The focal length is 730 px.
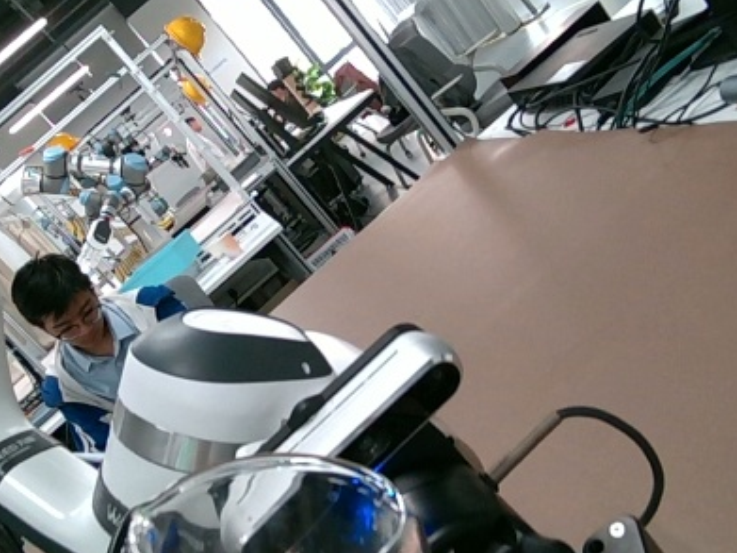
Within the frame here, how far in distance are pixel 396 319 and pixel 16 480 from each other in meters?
0.621

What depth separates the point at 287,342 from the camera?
433 millimetres

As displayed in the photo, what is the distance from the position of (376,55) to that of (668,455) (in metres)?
1.142

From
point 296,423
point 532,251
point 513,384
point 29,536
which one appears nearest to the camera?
point 296,423

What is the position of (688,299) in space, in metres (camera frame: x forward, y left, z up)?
(0.589, -0.253, -0.018)

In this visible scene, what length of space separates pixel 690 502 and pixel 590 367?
18.2cm

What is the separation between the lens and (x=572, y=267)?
30.01 inches

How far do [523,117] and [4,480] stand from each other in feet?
3.713

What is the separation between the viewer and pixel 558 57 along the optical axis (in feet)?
4.384

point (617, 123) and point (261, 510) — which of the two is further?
point (617, 123)

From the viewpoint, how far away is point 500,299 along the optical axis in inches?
32.23

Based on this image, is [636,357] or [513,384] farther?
[513,384]

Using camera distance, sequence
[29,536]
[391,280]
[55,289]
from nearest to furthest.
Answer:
[29,536]
[391,280]
[55,289]

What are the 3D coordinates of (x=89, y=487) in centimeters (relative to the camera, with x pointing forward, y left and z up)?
(41.9, 16.4, -12.4)

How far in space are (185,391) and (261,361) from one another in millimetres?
47

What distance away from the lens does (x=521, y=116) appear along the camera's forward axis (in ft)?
4.420

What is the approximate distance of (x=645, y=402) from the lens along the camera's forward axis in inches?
20.69

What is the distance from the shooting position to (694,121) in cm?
86.2

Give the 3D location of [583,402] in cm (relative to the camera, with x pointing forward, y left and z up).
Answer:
(57.3, -16.6, -9.8)

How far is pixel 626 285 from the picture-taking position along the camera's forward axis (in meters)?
0.667

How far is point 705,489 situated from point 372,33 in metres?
1.193

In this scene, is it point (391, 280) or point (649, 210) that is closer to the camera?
point (649, 210)

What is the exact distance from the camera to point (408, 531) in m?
0.145
